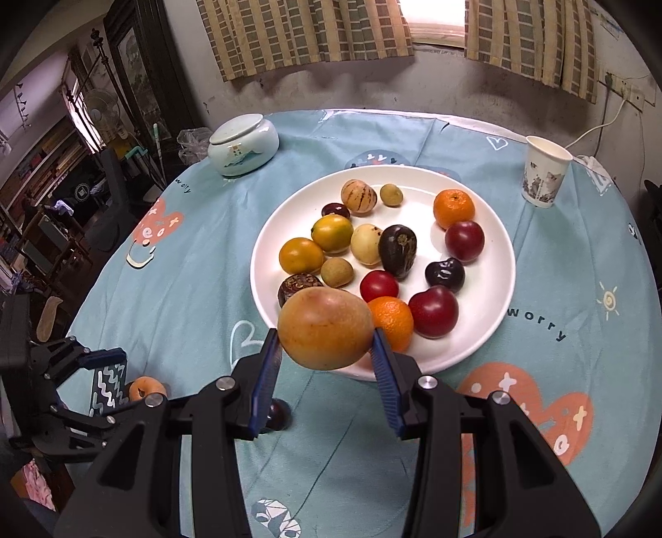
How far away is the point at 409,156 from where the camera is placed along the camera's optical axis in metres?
0.35

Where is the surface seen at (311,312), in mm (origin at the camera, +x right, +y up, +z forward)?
(-7, -17, 101)

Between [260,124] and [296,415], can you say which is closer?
[296,415]

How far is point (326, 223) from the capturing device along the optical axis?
0.24 m

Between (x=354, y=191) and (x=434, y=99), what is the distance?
2.666 ft

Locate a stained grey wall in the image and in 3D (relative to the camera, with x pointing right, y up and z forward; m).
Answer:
(372, 87), at (0.177, 0.719, 0.802)

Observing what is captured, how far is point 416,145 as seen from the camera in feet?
1.18

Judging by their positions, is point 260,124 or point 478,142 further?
point 260,124

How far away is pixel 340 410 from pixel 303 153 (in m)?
0.40

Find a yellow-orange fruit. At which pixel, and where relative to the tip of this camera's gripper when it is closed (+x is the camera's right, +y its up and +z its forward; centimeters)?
(325, 328), offset (-0.2, 1.4, -3.1)

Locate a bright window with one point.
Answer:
(435, 16)

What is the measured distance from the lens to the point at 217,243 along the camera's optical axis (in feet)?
1.05

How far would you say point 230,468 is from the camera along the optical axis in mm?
42

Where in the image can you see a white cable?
(599, 123)

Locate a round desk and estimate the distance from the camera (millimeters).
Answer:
(198, 265), 304 millimeters

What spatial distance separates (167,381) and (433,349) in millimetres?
262

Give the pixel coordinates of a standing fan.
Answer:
[101,110]

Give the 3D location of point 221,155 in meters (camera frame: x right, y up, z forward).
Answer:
(-0.184, 0.200, 0.382)

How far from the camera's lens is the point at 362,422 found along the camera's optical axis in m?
0.17

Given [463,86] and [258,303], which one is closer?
[258,303]

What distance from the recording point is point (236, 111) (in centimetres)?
114.1

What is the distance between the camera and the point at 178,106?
3.497 feet

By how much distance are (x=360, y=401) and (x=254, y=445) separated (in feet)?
0.32
